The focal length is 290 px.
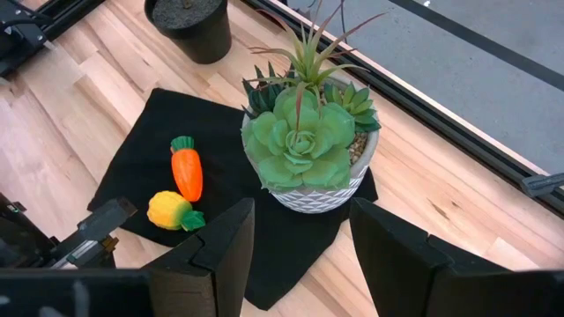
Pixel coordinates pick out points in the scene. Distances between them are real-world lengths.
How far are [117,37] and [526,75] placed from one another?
1.672 m

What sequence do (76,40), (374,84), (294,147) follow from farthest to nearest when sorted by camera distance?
(76,40) > (374,84) > (294,147)

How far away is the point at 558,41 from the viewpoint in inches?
53.75

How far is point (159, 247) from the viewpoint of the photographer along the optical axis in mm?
386

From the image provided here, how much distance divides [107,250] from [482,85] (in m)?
1.619

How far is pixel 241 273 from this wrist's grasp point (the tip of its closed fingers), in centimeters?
3.6

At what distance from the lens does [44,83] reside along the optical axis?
0.529 m

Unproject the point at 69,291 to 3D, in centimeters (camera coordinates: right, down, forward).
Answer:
(-2.6, 1.6, 3.5)

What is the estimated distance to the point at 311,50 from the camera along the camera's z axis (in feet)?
0.830

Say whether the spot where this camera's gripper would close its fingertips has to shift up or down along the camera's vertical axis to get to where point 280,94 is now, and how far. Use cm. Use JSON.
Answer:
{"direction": "up", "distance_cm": 7.8}

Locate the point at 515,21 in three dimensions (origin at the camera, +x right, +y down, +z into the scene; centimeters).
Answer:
(119.5, -71.1, 144.1)

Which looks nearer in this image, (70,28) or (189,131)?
(189,131)

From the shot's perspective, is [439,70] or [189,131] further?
[439,70]

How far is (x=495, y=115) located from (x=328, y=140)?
55.55 inches

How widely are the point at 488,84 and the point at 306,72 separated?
1477 mm

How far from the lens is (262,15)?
522 mm

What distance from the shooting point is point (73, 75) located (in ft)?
1.729

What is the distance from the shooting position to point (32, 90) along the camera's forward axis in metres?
0.527

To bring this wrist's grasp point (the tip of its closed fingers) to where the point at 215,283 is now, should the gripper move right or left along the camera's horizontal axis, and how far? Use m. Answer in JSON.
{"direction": "left", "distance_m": 0.024}

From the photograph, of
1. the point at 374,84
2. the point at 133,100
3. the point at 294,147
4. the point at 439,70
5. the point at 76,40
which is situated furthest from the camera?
the point at 439,70

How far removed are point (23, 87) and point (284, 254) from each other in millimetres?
578

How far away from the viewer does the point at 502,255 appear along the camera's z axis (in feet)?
1.100

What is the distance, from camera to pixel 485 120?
1.281 metres

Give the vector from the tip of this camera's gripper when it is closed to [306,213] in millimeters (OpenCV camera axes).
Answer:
(23, 49, 261)

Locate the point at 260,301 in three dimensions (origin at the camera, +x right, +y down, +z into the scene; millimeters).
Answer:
(-23, 166, 338)

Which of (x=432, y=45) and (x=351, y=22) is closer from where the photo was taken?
(x=432, y=45)

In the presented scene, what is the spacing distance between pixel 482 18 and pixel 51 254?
1946mm
